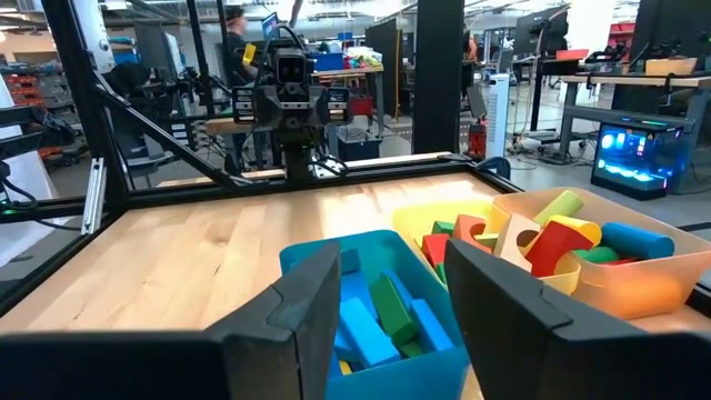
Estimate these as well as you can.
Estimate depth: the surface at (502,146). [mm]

3166 millimeters

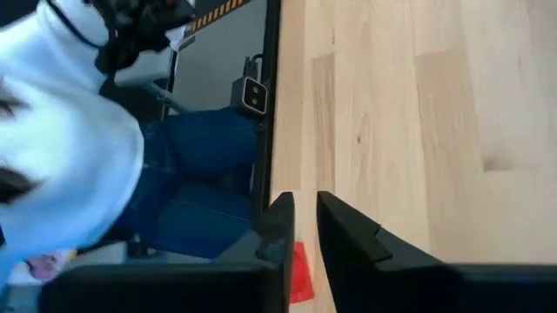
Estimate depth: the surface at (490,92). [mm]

254 millimeters

